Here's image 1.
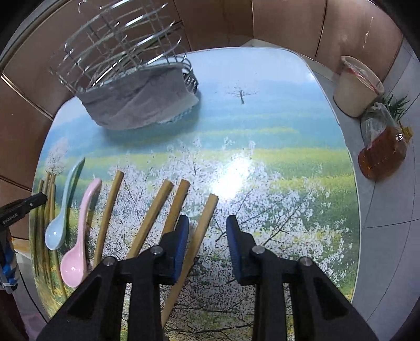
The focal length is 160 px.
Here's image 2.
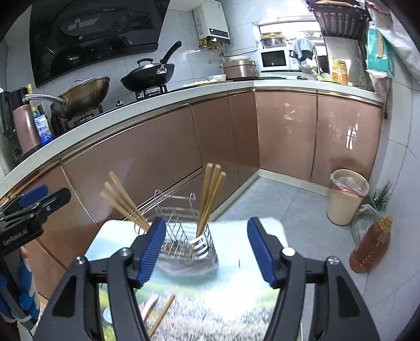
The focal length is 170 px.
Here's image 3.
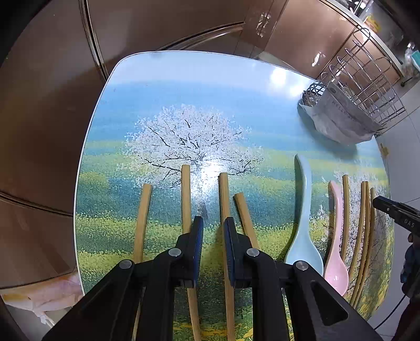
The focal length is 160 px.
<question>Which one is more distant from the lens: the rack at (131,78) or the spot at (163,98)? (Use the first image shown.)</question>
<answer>the spot at (163,98)</answer>
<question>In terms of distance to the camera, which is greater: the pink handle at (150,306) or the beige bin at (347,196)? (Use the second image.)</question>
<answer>the beige bin</answer>
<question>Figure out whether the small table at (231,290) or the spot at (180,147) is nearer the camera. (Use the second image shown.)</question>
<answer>the small table at (231,290)</answer>
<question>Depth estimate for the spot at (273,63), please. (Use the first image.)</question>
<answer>about 18.3 cm</answer>
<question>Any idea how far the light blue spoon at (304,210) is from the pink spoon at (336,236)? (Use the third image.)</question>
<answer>about 6.7 cm</answer>
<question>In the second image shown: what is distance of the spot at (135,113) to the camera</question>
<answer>about 51.1 cm</answer>
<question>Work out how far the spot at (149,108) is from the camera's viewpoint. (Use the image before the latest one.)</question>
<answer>about 54.8 cm</answer>
